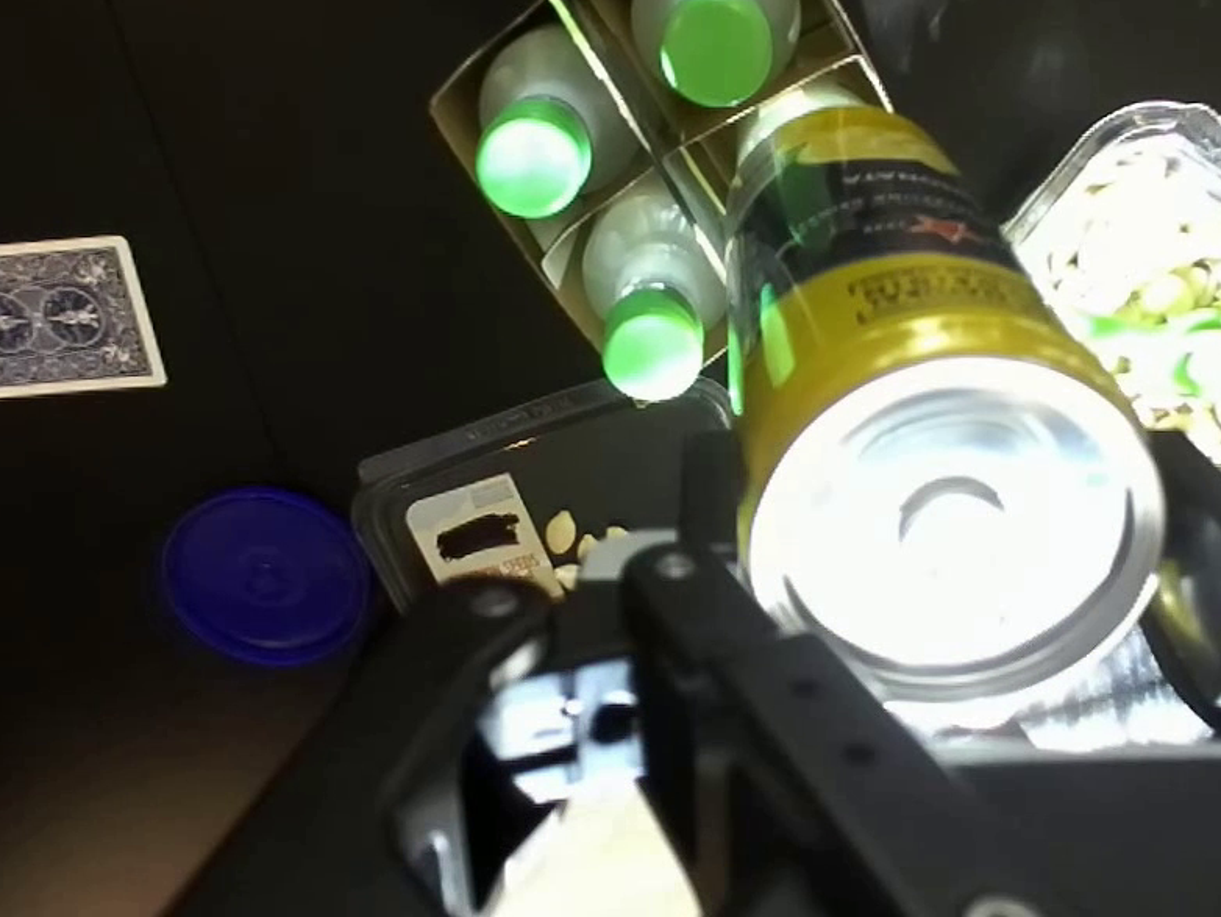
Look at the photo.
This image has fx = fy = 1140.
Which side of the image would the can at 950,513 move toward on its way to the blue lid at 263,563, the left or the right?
left
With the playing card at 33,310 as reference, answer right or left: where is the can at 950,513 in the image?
right
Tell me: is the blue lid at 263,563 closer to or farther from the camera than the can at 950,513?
farther
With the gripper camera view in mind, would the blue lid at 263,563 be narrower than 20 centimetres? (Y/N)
Y
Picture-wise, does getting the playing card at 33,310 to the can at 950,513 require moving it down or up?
down
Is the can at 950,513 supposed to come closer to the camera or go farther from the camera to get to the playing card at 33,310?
farther
